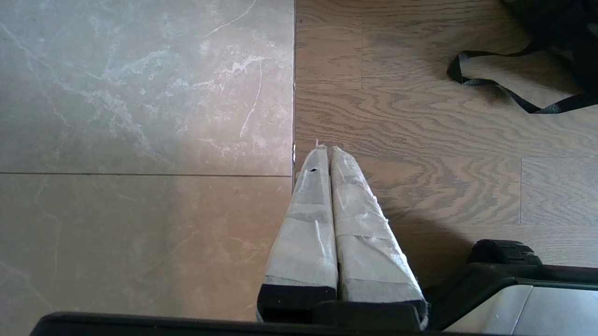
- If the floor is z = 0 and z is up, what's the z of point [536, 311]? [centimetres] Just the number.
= 25.2
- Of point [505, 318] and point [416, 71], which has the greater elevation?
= point [505, 318]
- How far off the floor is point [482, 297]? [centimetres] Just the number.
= 24.5
